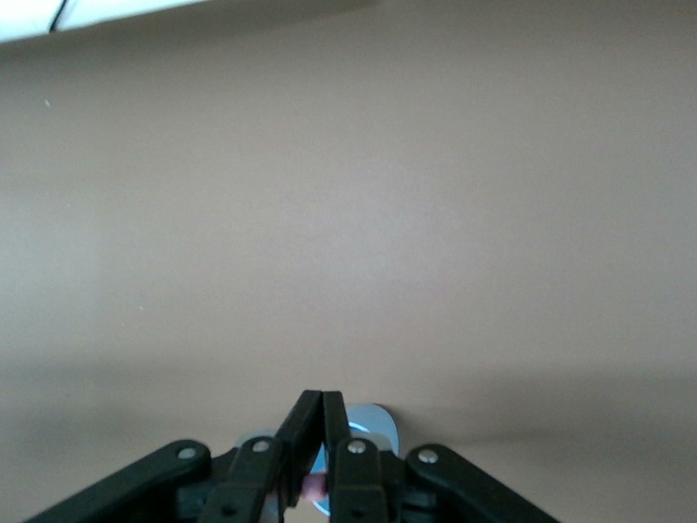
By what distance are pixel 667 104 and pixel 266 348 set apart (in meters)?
0.465

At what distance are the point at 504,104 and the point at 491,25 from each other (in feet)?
0.277

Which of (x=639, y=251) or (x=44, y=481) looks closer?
(x=639, y=251)

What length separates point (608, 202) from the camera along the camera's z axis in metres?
0.395

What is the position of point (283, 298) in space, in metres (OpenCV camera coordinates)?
(-0.075, 0.039, 0.470)

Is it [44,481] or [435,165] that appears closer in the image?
[435,165]

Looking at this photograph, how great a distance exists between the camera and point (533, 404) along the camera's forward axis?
1.323 ft

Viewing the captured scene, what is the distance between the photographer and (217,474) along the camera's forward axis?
0.108 m

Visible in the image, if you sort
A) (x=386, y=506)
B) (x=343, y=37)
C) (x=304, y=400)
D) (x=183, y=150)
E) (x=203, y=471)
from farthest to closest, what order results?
1. (x=183, y=150)
2. (x=343, y=37)
3. (x=304, y=400)
4. (x=203, y=471)
5. (x=386, y=506)

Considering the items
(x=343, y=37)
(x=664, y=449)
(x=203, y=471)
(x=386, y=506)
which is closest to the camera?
(x=386, y=506)

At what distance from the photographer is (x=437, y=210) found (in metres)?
0.434

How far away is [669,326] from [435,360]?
0.700 feet

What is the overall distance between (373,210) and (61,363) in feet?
1.470

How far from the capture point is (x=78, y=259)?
0.541 metres

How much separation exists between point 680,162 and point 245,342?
469 mm

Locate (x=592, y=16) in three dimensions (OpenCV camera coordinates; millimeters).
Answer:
(235, -239, 406)

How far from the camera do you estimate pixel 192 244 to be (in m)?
0.501

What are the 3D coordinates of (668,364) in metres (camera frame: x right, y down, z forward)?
(0.287, 0.092, 0.377)

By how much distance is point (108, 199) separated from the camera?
0.534 meters

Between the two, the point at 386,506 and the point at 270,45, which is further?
the point at 270,45

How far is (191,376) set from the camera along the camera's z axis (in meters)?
0.494

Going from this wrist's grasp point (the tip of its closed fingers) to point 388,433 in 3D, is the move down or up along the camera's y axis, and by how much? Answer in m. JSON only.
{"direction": "down", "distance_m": 0.102}

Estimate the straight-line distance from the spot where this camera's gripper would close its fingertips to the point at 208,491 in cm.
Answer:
6.7

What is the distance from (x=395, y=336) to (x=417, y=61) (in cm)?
29.1

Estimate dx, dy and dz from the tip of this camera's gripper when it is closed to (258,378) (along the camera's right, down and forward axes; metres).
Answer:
(-0.093, 0.070, 0.309)

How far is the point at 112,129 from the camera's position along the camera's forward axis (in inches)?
21.16

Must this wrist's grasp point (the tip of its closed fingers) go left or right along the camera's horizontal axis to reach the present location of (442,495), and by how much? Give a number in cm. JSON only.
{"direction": "right", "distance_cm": 3.3}
